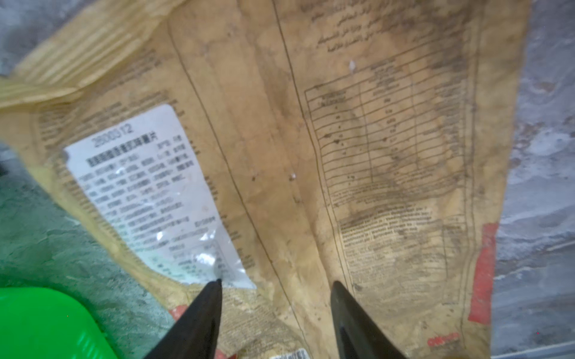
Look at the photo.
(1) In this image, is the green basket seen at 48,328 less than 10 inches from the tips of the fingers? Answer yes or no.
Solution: Yes
